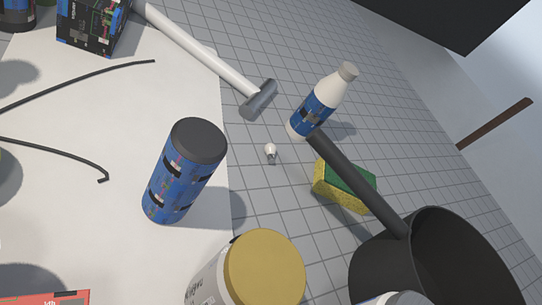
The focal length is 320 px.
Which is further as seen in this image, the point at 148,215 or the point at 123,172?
the point at 123,172

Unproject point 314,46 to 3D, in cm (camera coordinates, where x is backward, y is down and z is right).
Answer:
(-82.4, -27.2, 11.1)

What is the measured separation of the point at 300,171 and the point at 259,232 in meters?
0.257

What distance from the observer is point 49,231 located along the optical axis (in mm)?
307

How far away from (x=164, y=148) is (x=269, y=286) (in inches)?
5.93

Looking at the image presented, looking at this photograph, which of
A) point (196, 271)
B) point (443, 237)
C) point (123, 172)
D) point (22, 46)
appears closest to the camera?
point (196, 271)

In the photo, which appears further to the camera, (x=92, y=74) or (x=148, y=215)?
(x=92, y=74)

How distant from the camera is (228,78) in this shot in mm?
555

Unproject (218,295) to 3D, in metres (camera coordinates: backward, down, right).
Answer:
(-0.257, 0.114, -0.042)

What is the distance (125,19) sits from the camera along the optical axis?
1.649 feet

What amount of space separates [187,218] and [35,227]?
0.480 ft

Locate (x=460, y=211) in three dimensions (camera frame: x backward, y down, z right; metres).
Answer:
(-0.702, 0.129, 0.413)

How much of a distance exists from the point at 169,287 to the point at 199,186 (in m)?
0.113

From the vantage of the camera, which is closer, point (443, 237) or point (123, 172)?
point (123, 172)

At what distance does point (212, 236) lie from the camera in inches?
15.17

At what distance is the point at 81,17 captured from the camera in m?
0.415

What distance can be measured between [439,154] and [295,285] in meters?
0.689

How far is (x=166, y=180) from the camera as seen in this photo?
30.2 cm

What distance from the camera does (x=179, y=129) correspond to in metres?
0.281

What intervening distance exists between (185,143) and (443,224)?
15.90 inches

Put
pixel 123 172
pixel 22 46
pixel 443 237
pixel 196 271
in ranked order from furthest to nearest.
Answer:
pixel 443 237 → pixel 22 46 → pixel 123 172 → pixel 196 271

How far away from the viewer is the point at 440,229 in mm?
487

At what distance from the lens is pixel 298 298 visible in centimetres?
26.3
